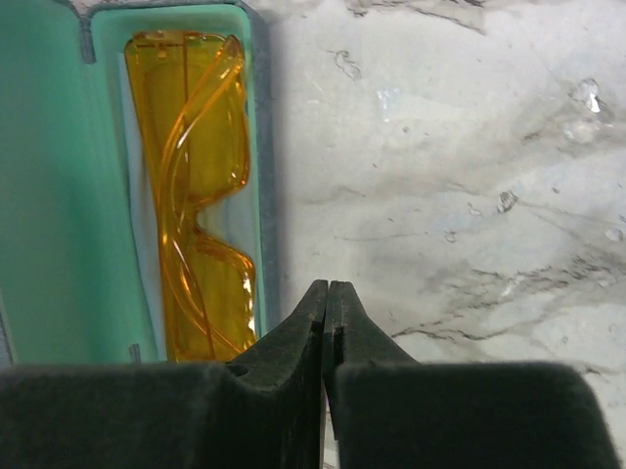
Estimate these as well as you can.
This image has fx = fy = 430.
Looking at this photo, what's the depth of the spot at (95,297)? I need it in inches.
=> 6.6 inches, roughly.
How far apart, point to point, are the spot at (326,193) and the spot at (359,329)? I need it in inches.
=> Looks like 3.4 inches.
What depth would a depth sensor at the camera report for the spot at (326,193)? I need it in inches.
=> Roughly 6.9 inches from the viewpoint.
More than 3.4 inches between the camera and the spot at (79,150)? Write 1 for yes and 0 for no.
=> 1
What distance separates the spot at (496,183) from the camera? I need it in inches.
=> Approximately 6.1 inches.
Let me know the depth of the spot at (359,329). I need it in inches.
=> Its depth is about 3.8 inches.
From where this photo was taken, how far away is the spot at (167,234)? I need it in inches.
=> Roughly 6.9 inches from the viewpoint.
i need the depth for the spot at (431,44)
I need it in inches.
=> Estimated at 5.8 inches.
